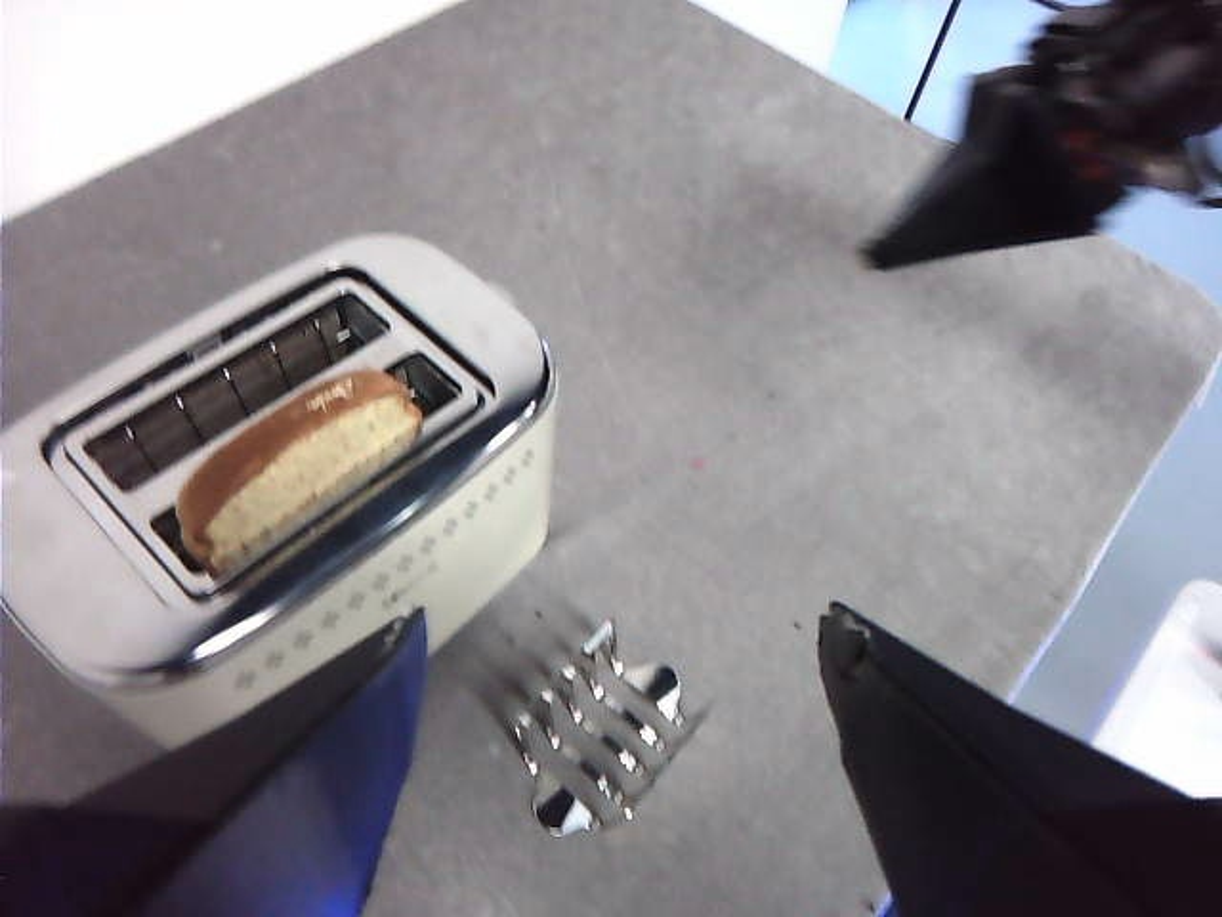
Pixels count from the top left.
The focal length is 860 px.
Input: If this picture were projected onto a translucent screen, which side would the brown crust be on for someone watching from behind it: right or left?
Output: Right
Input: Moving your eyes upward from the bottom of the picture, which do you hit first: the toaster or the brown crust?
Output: The toaster
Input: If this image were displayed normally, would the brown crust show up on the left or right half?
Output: Left
